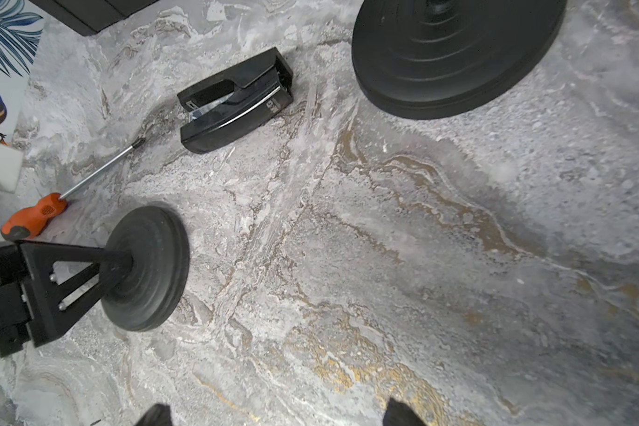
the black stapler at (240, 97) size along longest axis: 10.2 cm
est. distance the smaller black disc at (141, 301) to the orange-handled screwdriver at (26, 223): 25.5 cm
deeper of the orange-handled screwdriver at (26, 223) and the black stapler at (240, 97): the orange-handled screwdriver
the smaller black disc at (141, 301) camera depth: 27.1 cm
